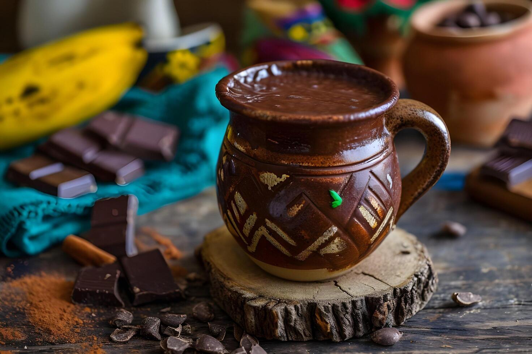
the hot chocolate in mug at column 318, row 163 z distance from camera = 0.379m
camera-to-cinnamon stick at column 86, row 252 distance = 0.463m
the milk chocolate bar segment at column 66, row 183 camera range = 0.501m
